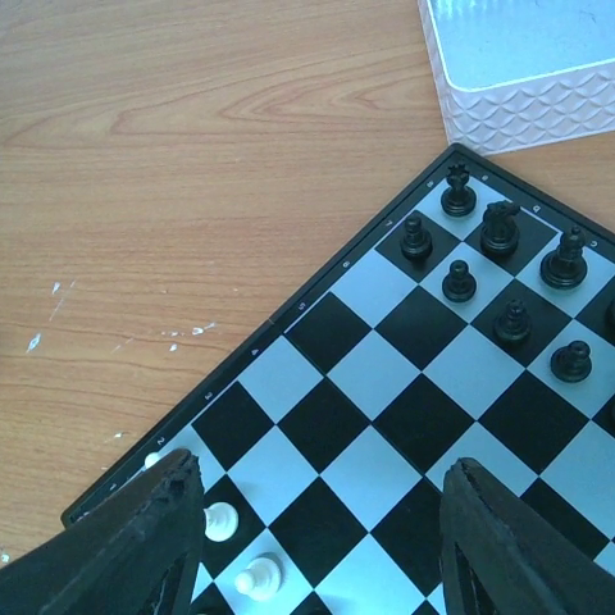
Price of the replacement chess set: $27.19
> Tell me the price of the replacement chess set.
The replacement chess set costs $27.19.
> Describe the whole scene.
A black and white chessboard lies at an angle on a wooden table, with black pieces toward the upper right and a few white pieces near the lower left. A white container with a textured side sits beyond the board. Two dark gripper fingers reach in from the bottom edge.
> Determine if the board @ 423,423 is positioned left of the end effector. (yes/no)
no
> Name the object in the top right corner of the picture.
A white plastic basket
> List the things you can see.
I can see a chessboard, black and white chess pieces, a white textured container, a wooden table and two dark gripper fingers.
